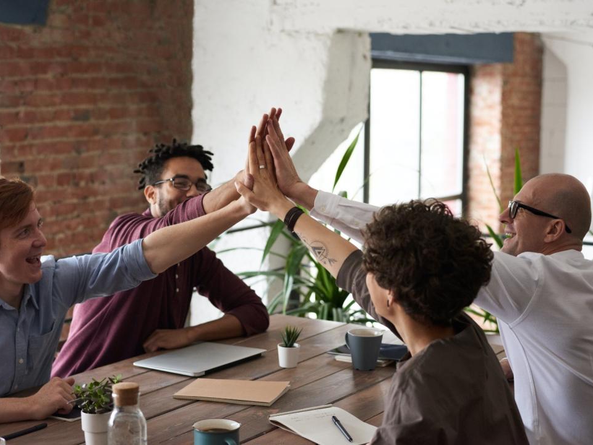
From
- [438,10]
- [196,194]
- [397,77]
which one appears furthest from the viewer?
[397,77]

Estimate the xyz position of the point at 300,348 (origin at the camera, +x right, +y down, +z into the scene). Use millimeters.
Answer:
(13, 390, 2481)

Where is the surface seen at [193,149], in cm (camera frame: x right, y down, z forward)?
(-37, -26, 286)

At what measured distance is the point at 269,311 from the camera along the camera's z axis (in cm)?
384

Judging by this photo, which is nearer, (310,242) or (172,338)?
(310,242)

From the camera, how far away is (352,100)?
3879 millimetres

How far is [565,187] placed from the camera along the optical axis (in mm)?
2028

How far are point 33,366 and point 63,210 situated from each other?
68.0 inches

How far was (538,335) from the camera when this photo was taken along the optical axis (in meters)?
1.87

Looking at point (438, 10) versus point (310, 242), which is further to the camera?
point (438, 10)

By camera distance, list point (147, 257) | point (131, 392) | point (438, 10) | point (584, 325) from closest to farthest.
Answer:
point (131, 392) < point (584, 325) < point (147, 257) < point (438, 10)

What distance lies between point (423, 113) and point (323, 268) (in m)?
3.16

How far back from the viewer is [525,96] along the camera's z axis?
7034 mm

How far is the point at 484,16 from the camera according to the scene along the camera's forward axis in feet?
10.8

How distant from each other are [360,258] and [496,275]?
0.33m

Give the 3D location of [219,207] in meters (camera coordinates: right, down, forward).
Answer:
(-0.24, -0.05, 2.48)

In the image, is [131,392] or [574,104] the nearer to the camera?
[131,392]

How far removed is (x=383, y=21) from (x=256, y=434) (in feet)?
7.41

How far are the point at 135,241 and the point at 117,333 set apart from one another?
33 cm

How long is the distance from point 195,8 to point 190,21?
7cm

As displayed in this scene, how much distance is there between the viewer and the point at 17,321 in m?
2.07

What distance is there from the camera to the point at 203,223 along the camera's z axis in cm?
229

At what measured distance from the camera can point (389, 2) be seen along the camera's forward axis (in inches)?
137
